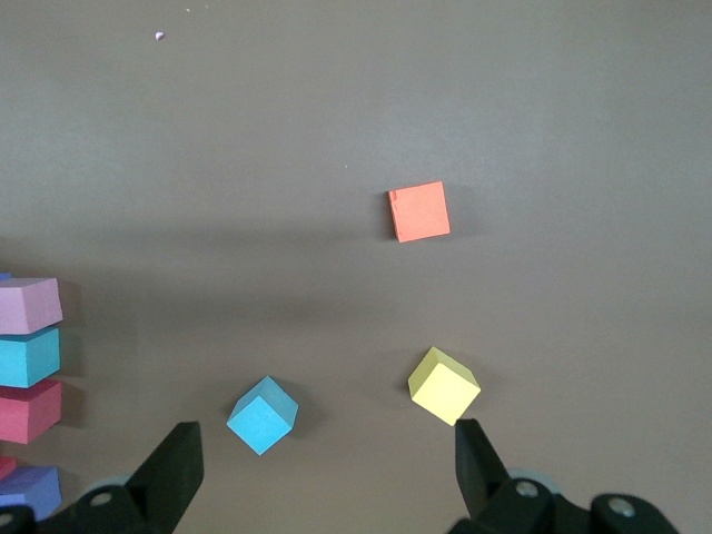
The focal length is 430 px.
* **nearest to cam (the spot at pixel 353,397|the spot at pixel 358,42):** The spot at pixel 358,42.
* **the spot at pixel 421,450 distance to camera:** 604 mm.
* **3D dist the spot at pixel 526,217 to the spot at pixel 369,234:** 200 mm.
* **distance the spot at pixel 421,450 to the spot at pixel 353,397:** 124 mm.
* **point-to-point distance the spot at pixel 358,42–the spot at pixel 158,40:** 243 mm.
